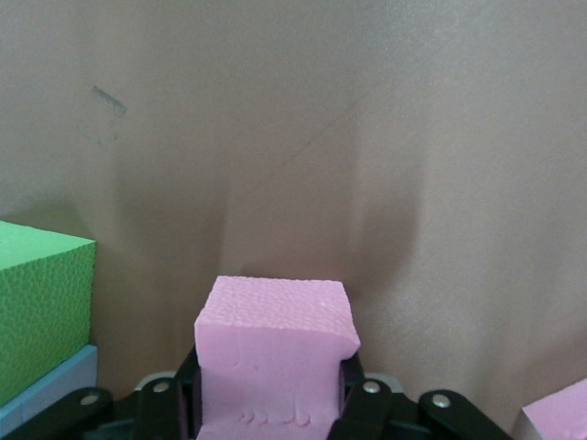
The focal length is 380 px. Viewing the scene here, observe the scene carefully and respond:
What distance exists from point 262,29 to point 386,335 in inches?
6.07

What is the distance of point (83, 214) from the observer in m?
0.20

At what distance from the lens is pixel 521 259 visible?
0.555 feet

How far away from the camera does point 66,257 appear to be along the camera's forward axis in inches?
7.01

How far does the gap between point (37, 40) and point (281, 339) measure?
0.18 metres

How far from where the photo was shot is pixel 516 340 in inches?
6.87

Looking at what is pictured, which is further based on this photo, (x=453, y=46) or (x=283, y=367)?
(x=453, y=46)

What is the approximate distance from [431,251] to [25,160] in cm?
20.8

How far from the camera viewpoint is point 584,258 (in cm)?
16.5

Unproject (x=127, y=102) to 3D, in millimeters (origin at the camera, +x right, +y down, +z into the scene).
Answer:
(-80, -57, 184)

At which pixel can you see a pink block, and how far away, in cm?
[273,348], 12.6 cm

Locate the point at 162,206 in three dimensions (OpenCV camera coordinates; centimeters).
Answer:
(-6.5, -0.7, 18.9)

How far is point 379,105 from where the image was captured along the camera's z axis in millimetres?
168

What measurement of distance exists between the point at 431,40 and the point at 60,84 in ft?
0.58

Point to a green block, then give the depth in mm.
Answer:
[33, 309], 163 mm

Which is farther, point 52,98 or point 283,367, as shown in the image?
point 52,98

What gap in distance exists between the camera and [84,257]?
190mm

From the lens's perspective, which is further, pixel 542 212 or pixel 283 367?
pixel 542 212

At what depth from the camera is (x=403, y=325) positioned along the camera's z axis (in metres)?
0.18
